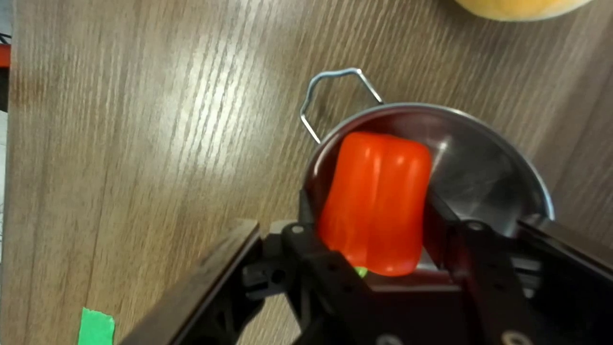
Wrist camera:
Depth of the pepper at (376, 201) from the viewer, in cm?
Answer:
14.3 centimeters from the camera.
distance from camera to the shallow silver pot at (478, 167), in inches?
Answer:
Roughly 6.6 inches.
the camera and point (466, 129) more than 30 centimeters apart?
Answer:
no
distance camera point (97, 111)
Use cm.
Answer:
Point (97, 111) sits about 19.2 centimeters away.
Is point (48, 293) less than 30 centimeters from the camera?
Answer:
yes
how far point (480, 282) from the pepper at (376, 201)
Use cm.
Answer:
Just about 5.8 centimeters.
